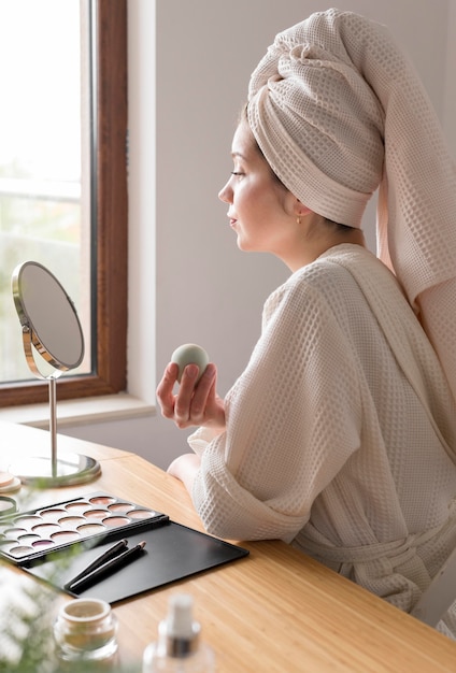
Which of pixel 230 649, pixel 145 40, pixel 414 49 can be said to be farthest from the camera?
pixel 414 49

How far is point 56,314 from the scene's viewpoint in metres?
1.54

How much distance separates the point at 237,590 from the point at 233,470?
0.63 feet

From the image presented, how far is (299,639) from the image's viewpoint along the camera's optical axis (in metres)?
0.92

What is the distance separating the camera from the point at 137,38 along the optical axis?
242 cm

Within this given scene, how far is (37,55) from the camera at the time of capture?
240cm

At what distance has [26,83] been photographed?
7.86 ft

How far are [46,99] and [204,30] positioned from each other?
49 centimetres

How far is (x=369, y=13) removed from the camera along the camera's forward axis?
275 cm

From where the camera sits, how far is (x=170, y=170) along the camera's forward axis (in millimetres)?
2395

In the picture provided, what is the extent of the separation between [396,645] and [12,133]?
1904 millimetres

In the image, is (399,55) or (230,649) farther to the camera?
(399,55)

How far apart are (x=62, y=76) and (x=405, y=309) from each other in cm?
157

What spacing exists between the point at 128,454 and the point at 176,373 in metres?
0.46

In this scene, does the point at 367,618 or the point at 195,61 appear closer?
the point at 367,618

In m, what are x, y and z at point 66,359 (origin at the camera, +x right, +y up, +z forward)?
(-0.29, -0.04, 1.52)

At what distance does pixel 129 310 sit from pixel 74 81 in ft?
2.27

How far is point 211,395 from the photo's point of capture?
4.26 ft

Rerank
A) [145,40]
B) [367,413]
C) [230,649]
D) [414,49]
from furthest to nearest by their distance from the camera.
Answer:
[414,49]
[145,40]
[367,413]
[230,649]

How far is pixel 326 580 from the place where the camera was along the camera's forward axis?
109 centimetres

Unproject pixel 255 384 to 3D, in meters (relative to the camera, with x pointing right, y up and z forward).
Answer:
(0.04, -0.07, 1.17)

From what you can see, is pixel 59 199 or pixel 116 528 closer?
pixel 116 528

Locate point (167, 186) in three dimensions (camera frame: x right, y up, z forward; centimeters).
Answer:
(-17, 43, 240)
